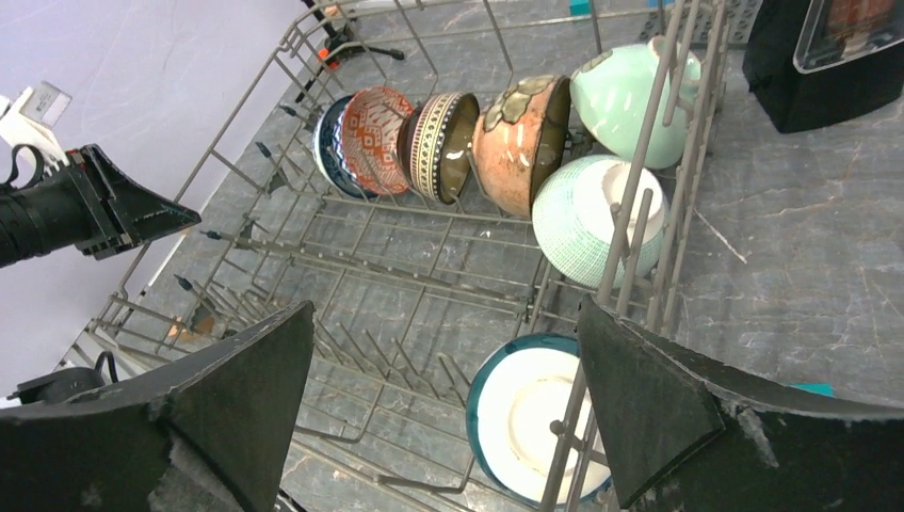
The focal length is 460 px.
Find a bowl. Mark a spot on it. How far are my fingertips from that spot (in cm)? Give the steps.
Where the fingertips would meet: pixel (444, 309), depth ≈ 15.0 cm
Bowl: pixel (522, 125), depth ≈ 35.6 cm
Ahead = object depth − fingertip depth = 35.6 − 15.0 = 20.6 cm
Right of the fingertips ≈ 5.8 cm
Down from the fingertips ≈ -11.9 cm
Distance = √(ahead² + right² + down²) = √(20.6² + 5.8² + (-11.9)²) = 24.5 cm
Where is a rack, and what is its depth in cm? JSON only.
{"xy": [428, 277], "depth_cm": 50.1}
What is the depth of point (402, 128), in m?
0.449
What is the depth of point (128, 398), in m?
0.071
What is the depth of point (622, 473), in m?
0.111
